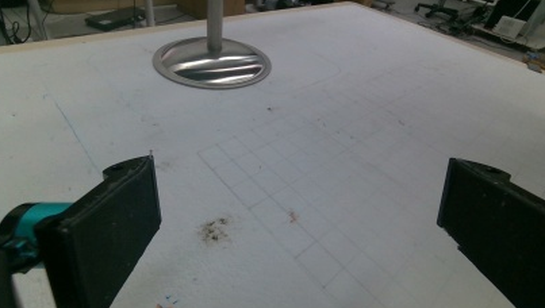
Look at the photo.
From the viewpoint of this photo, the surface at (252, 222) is 20.4 centimetres away.
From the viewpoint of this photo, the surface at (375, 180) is 25.2 centimetres away.
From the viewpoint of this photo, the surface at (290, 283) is 17.5 centimetres away.
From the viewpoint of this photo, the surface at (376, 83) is 39.6 centimetres away.
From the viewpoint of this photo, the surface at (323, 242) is 19.9 centimetres away.
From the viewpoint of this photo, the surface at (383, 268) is 19.1 centimetres away.
